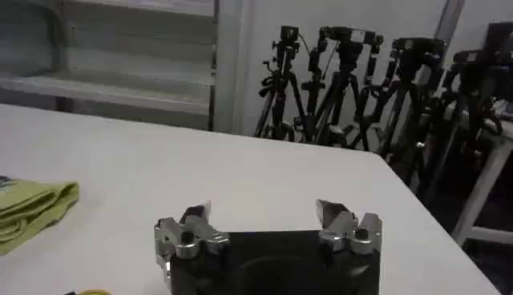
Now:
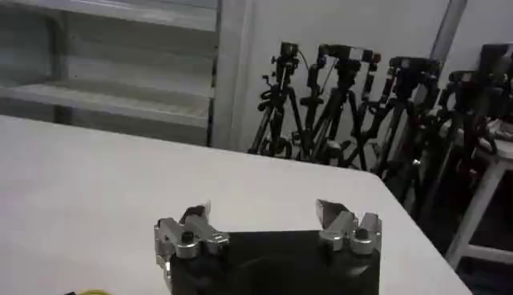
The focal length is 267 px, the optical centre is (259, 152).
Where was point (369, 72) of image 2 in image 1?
[371, 55]
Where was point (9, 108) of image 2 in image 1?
[11, 101]
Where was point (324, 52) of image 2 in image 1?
[325, 35]
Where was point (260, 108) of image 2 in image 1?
[262, 94]
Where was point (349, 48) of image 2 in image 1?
[351, 30]
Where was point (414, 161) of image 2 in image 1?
[418, 144]
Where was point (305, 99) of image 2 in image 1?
[307, 84]
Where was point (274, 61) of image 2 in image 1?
[275, 46]
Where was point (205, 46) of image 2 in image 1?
[204, 33]
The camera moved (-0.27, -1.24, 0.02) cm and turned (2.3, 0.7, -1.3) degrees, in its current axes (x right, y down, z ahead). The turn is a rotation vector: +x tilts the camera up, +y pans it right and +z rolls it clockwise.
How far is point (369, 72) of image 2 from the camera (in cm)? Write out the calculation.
In image 1: (371, 55)
Lens distortion: small
With the camera's turn undone = (371, 55) rotated by (-2.3, -0.7, 1.3) degrees = (368, 70)
Shift in y = 70 - 72 = -2 px, too small to triangulate
Estimated depth ~ 120.2 cm
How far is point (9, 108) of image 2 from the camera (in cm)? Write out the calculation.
In image 1: (11, 101)
Lens distortion: small
With the camera's turn undone = (11, 101) rotated by (-2.3, -0.7, 1.3) degrees = (8, 106)
Shift in y = 106 - 108 = -2 px, too small to triangulate
Estimated depth ~ 116.3 cm
